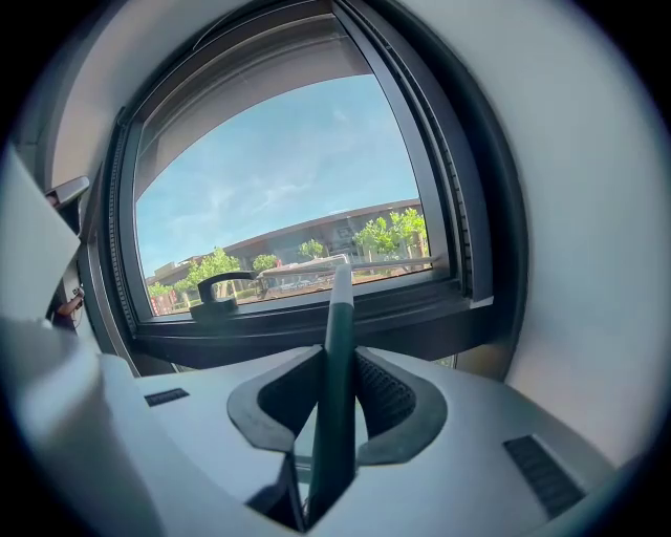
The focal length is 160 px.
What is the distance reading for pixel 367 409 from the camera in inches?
3.24

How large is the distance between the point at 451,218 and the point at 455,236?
2.3 cm

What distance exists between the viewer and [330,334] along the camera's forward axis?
0.109 m

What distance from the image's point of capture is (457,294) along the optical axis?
0.165m

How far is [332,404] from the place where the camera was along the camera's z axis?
8.1 cm

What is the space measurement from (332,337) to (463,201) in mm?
185

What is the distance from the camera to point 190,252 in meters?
0.445

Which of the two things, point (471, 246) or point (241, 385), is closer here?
point (241, 385)

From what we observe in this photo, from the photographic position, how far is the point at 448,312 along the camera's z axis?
0.159 m

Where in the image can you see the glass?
(282, 177)

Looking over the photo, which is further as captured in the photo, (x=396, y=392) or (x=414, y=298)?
(x=414, y=298)

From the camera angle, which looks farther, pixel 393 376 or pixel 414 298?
pixel 414 298

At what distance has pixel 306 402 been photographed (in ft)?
0.255

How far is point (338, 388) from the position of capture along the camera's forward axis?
88 millimetres

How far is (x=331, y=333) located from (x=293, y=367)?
4.2cm

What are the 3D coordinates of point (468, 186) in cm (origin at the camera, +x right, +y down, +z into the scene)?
(14.2, -9.1, 13.1)

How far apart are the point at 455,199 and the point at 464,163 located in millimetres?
44

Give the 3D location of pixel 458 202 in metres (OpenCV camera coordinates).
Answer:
(0.137, -0.076, 0.145)
